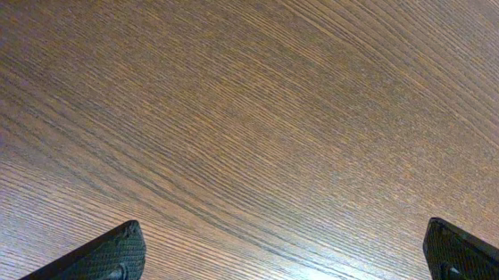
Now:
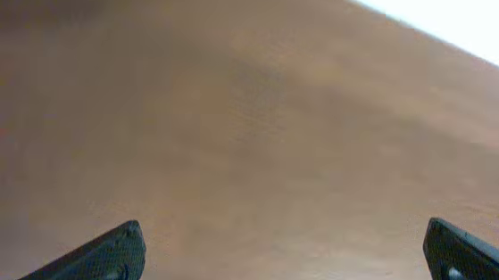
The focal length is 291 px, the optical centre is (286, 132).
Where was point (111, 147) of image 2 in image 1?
[202, 30]
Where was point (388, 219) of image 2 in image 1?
[496, 193]
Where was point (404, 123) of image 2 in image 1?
out of view
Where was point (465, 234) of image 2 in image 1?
on the gripper
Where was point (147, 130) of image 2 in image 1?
[250, 17]
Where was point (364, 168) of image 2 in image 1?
[488, 127]
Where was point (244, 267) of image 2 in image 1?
[332, 212]
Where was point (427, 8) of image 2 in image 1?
out of view
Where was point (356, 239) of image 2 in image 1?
[457, 207]
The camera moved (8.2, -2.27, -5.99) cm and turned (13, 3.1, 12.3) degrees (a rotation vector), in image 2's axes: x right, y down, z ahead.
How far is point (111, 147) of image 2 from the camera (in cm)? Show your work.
In image 1: (202, 30)
Lens distortion: small
Without the rotation = (202, 30) rotated by (-13, -3.1, -12.3) degrees = (176, 119)
Parallax in x = 176 − 111 = 65 px
Pixels from centre = 176 − 286 = -110 px
Depth = (focal length × move right − pixels from centre × move ahead) ÷ parallax = (291 × 8.2 − (-110) × (-5.99)) ÷ 65 = (2386.2 − 658.9) ÷ 65 = 1727.3 ÷ 65 = 26.6 cm
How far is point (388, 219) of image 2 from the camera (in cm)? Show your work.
In image 1: (496, 193)
Lens distortion: small
Without the rotation = (496, 193) rotated by (-13, -3.1, -12.3) degrees = (499, 215)
Parallax in x = 499 − 388 = 111 px
Pixels from centre = 499 − 286 = 213 px
Depth = (focal length × move right − pixels from centre × move ahead) ÷ parallax = (291 × 8.2 − 213 × (-5.99)) ÷ 111 = (2386.2 − (-1275.87)) ÷ 111 = 3662.07 ÷ 111 = 33.0 cm
